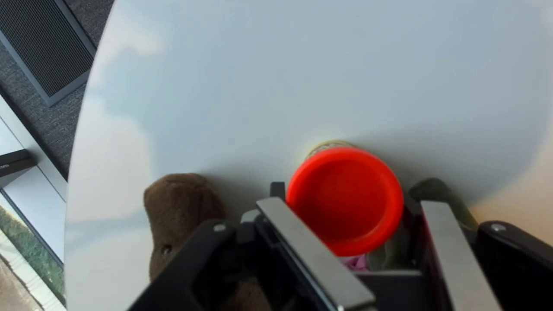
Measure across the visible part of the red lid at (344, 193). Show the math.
Real size: about 5.2 cm
Endpoints: (308, 155), (388, 239)
Size in the image = sqrt((388 - 308)^2 + (239 - 155)^2) = 116 px
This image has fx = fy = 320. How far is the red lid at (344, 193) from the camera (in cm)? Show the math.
Depth = focal length * real size / size in the image = 320 * 5.2 / 116 = 14.3 cm
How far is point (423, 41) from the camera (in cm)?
17.2
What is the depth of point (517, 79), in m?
0.17
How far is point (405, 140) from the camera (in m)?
0.19
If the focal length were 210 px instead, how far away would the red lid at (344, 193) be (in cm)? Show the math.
Depth = focal length * real size / size in the image = 210 * 5.2 / 116 = 9.4 cm
